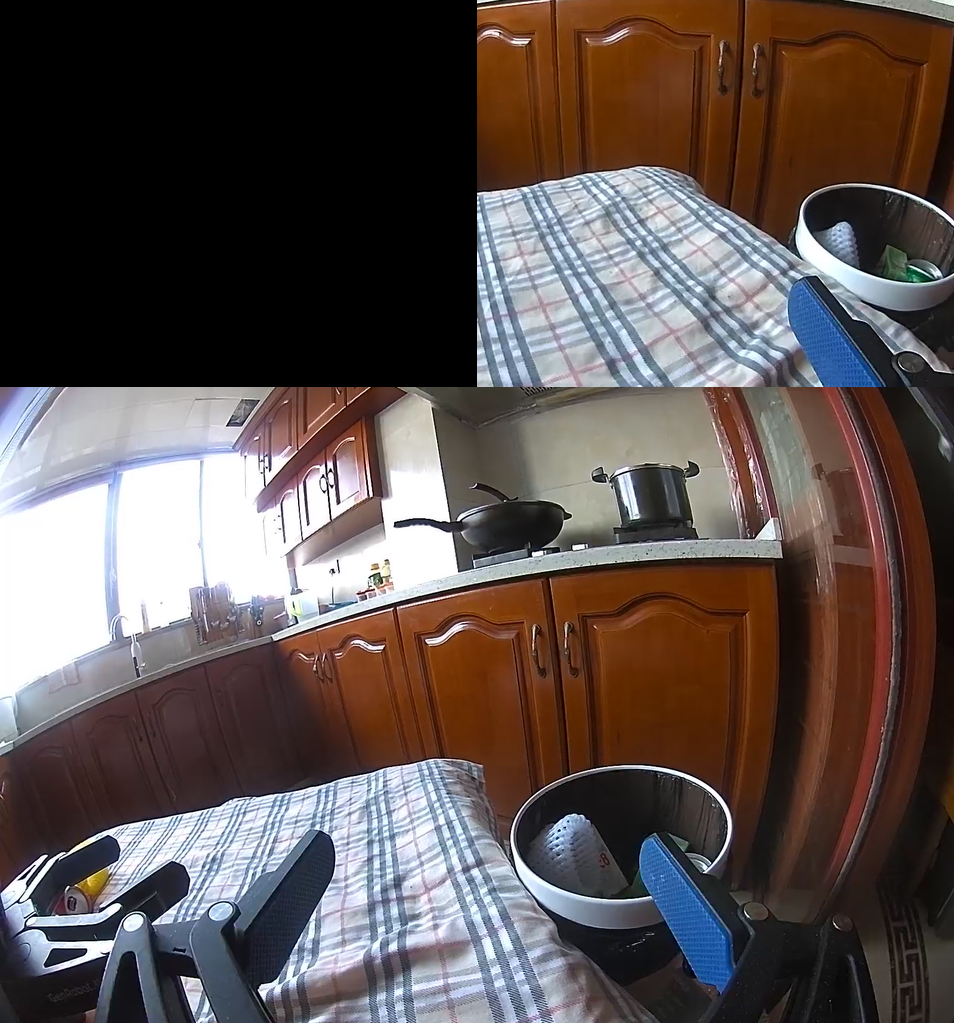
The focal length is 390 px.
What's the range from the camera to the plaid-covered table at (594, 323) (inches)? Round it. 11
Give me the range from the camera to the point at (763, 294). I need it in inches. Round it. 13
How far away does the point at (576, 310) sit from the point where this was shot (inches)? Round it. 11
